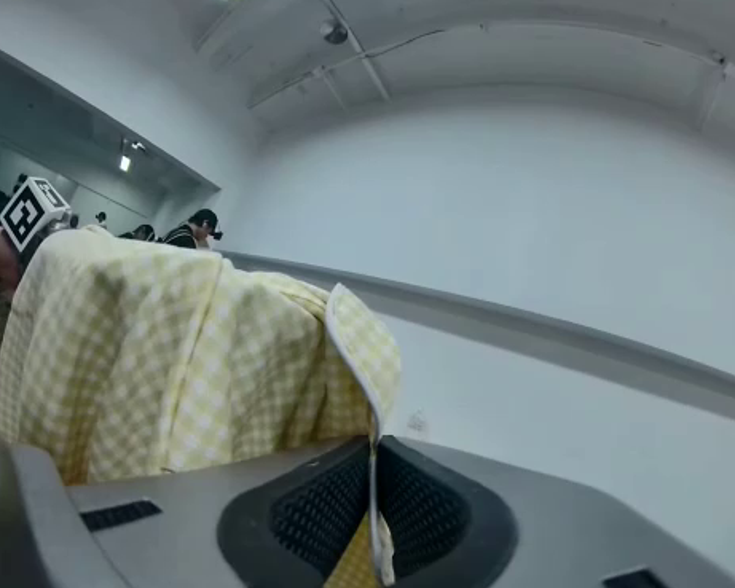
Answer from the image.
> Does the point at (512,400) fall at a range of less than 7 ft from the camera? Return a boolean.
True
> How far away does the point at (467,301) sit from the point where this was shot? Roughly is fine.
3 ft from the camera.
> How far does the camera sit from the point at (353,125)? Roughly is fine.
About 6 ft from the camera.
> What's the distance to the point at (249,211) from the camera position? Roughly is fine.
Roughly 7 ft from the viewpoint.
